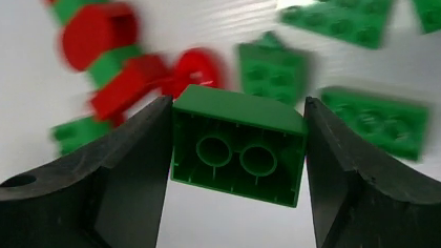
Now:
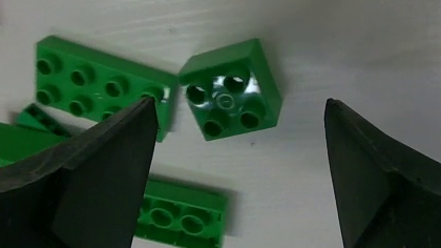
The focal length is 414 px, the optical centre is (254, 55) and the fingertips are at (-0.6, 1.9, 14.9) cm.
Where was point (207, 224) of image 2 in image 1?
[408, 130]
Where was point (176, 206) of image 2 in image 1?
[381, 115]
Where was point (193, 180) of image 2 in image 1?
[395, 92]
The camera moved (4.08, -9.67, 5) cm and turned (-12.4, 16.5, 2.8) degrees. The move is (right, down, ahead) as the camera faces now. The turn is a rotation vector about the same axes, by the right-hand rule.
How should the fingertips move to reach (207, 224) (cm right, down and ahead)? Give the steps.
Same point in image 1: (408, 130)
Lens distortion: small
Corrected for the turn = (408, 130) rotated by (12.4, -16.5, -2.8) degrees = (282, 33)
Shift in y = 33 - 224 = -191 px
Pixels from centre = 33 - 55 = -22 px
Depth = (focal length * move down - pixels from centre * move ahead) / shift = (414 * (-9.67) - (-22) * 5) / (-191) = (-4003.38 - (-110)) / (-191) = -3893.38 / (-191) = 20.4 cm
Right of the camera = (x - centre x) * depth / focal length = (207 - 254) * 20.4 / 414 = -2.3 cm
Down from the camera = (y - centre y) * depth / focal length = (224 - 55) * 20.4 / 414 = 8.3 cm
From the fingertips = (right, down, depth) - fingertips = (-2.3, 8.3, 20.4) - (-0.6, 1.9, 14.9) = (-1.7, 6.4, 5.5) cm
Would the fingertips close on that exact spot? no
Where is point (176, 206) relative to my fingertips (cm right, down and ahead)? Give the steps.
Same point in image 1: (381, 115)
Lens distortion: small
Corrected for the turn = (381, 115) rotated by (12.4, -16.5, -2.8) degrees = (258, 21)
Shift in y = 21 - 206 = -185 px
Pixels from centre = 21 - 55 = -34 px
Depth = (focal length * move down - pixels from centre * move ahead) / shift = (414 * (-9.67) - (-34) * 5) / (-185) = (-4003.38 - (-170)) / (-185) = -3833.38 / (-185) = 20.7 cm
Right of the camera = (x - centre x) * depth / focal length = (176 - 254) * 20.7 / 414 = -3.9 cm
Down from the camera = (y - centre y) * depth / focal length = (206 - 55) * 20.7 / 414 = 7.5 cm
From the fingertips = (right, down, depth) - fingertips = (-3.9, 7.5, 20.7) - (-0.6, 1.9, 14.9) = (-3.3, 5.6, 5.8) cm
Would the fingertips close on that exact spot? no
